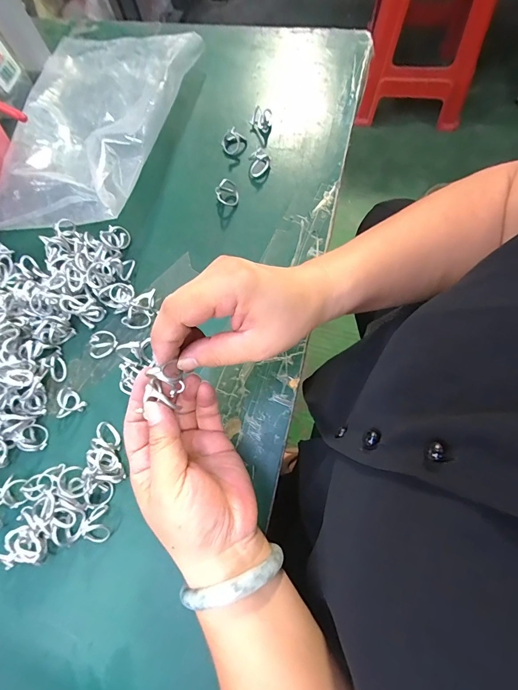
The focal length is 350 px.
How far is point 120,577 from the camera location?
285mm

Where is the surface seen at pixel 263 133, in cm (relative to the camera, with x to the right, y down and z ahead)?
(0.5, -24.9, 41.0)

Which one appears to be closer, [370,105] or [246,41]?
[246,41]

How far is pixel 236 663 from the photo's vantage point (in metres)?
0.20

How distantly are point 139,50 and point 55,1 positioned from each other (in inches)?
61.66

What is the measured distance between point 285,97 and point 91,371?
39.1 cm

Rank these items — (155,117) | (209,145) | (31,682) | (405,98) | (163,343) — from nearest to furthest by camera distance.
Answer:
(163,343)
(31,682)
(155,117)
(209,145)
(405,98)

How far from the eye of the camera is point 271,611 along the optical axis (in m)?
0.21

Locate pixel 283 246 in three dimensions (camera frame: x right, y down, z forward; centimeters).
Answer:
(2.5, -10.3, 36.4)

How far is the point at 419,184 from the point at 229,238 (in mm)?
1177

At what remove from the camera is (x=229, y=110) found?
1.430ft

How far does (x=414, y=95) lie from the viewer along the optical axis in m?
1.23

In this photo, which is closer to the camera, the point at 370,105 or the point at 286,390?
the point at 286,390

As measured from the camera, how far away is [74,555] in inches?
11.59

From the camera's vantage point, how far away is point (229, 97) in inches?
17.38

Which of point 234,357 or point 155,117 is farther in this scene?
point 155,117

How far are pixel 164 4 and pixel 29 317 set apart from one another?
5.939 feet

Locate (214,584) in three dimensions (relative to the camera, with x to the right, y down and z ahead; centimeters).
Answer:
(-2.6, 13.9, 20.1)

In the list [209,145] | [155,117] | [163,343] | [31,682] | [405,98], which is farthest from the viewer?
[405,98]

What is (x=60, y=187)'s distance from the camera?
0.36 metres

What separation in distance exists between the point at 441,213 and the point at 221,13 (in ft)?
6.46

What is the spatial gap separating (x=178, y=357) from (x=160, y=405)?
1.28 inches

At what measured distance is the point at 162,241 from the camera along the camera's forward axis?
0.39 m
